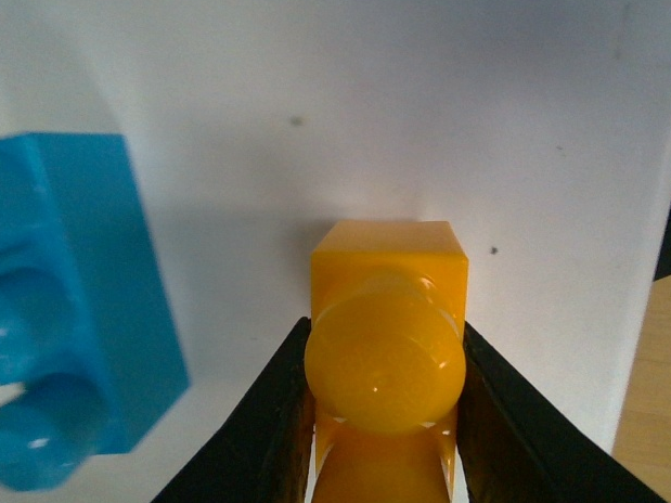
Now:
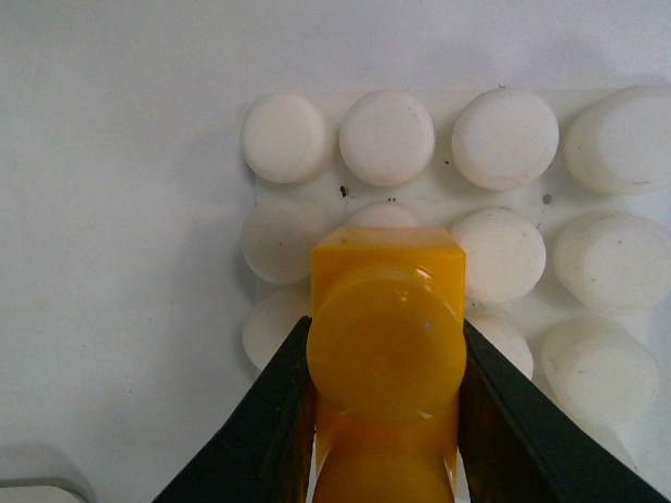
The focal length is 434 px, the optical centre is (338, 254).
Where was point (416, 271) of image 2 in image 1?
moved
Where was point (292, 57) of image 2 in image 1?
out of view
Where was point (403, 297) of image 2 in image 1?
moved
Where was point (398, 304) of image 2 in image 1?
moved
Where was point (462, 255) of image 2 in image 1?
moved
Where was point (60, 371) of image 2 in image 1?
out of view
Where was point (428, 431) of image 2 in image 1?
moved
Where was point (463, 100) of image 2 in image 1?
out of view
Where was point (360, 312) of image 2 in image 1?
moved
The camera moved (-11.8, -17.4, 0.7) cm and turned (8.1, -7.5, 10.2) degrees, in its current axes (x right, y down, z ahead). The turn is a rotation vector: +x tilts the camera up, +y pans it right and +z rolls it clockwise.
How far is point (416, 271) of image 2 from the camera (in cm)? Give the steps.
In image 1: it moved, so can't triangulate
Depth ≈ 8.2 cm
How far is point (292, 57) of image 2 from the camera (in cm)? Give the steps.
In image 1: out of view, so can't triangulate
Depth ≈ 14.7 cm
